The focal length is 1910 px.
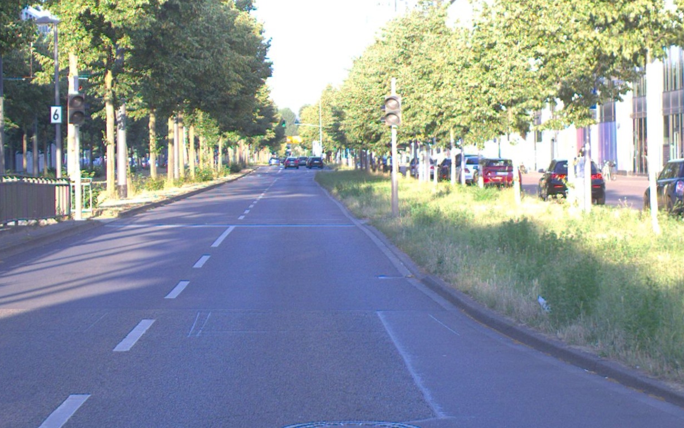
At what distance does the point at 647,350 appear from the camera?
13.6m

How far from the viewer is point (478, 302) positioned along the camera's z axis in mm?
19614

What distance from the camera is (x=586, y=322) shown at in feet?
52.8

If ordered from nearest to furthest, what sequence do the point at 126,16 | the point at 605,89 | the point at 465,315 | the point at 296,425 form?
the point at 296,425, the point at 465,315, the point at 605,89, the point at 126,16

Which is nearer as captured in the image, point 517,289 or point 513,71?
point 517,289

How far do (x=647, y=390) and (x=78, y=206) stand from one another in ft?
98.8

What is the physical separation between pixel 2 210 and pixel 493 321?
15404mm

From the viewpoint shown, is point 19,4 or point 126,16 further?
point 126,16

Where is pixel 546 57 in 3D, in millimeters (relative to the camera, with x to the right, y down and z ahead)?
(4447, -3370, 41528)

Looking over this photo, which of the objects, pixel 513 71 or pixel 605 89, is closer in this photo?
pixel 605 89

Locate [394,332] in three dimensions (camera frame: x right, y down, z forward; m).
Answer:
(0.47, 1.05, 17.15)

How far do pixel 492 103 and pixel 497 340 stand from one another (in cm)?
3543

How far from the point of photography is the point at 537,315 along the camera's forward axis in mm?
17037

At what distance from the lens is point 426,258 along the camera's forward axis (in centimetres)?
2872

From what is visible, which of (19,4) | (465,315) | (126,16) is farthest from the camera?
(126,16)

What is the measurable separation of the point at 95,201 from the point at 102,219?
220 inches

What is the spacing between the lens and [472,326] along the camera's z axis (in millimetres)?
17667

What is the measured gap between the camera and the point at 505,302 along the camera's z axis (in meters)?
18.7

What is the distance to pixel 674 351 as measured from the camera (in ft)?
42.7

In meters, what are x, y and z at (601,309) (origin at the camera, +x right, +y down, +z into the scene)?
(2.18, 0.80, 16.12)

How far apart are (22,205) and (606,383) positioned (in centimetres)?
2245

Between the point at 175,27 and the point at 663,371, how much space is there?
159ft

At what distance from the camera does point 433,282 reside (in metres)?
24.2
